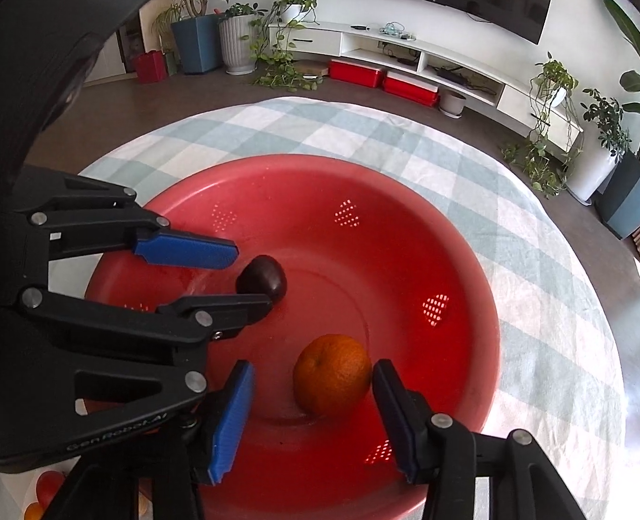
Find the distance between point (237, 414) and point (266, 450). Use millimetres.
Approximately 51 mm.
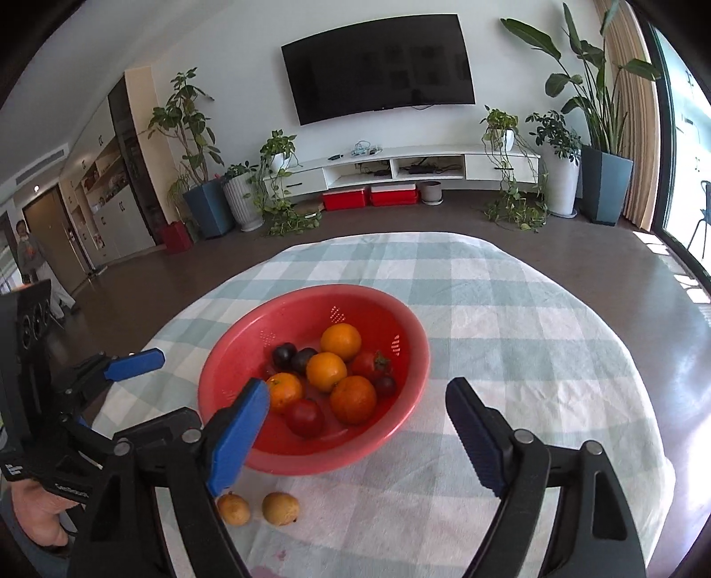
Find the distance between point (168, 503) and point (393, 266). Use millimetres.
Approximately 415 mm.
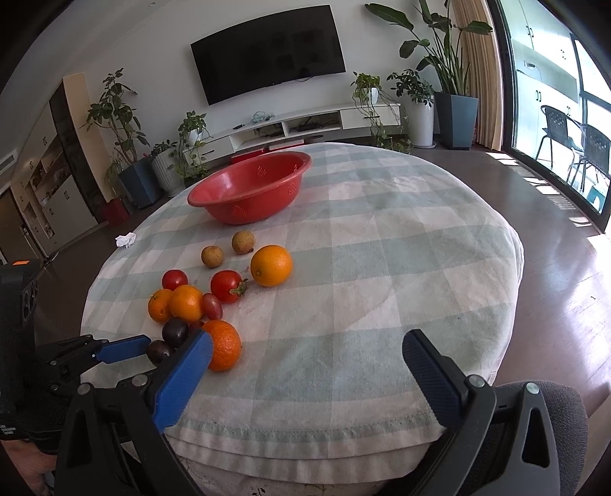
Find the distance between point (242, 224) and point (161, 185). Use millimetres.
Approximately 2380 mm.
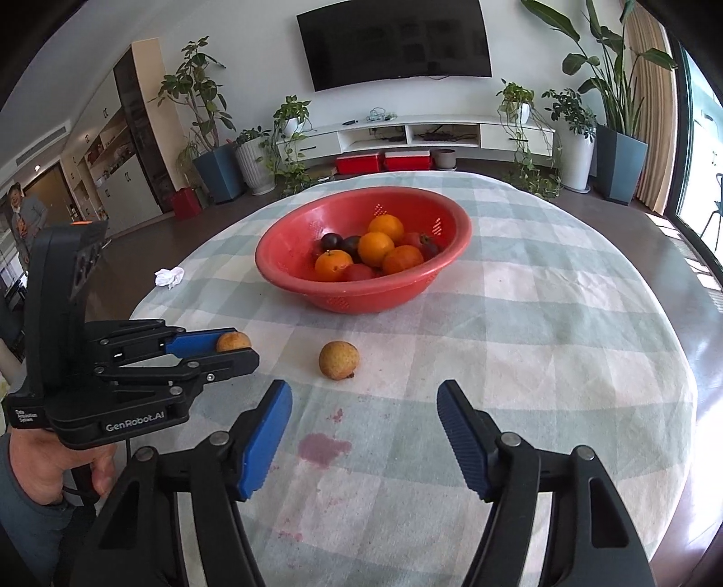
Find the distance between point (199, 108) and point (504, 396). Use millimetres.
Approximately 3029 mm.
